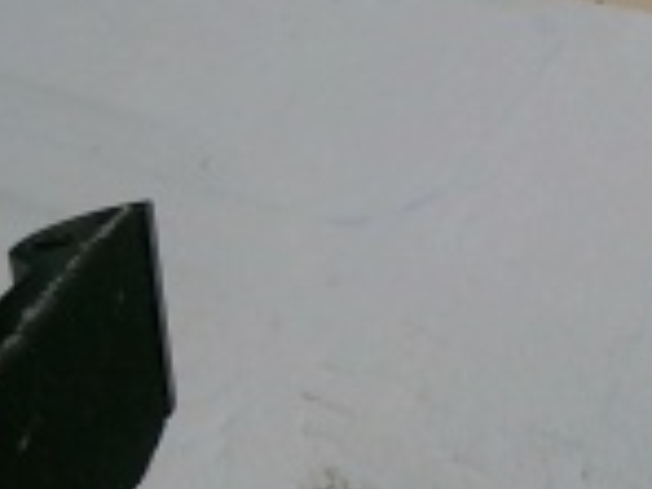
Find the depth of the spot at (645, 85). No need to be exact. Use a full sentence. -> The distance from the camera to the spot at (645, 85) is 0.35m.
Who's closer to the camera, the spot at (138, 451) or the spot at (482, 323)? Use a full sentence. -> Between the spot at (138, 451) and the spot at (482, 323), the one more in the foreground is the spot at (138, 451).
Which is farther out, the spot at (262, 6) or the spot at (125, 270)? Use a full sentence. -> Out of the spot at (262, 6) and the spot at (125, 270), the one further from the camera is the spot at (262, 6).
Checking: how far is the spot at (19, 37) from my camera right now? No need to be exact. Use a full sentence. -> From the viewpoint of this photo, the spot at (19, 37) is 0.40m away.
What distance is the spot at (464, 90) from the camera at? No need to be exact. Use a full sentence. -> The z-distance from the camera to the spot at (464, 90) is 0.35m.
